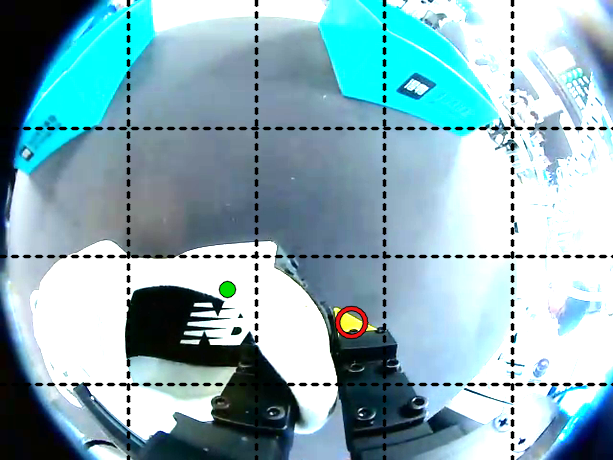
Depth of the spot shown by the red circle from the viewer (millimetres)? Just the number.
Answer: 103
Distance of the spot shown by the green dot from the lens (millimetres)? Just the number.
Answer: 69
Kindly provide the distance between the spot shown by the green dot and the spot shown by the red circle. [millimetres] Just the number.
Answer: 68
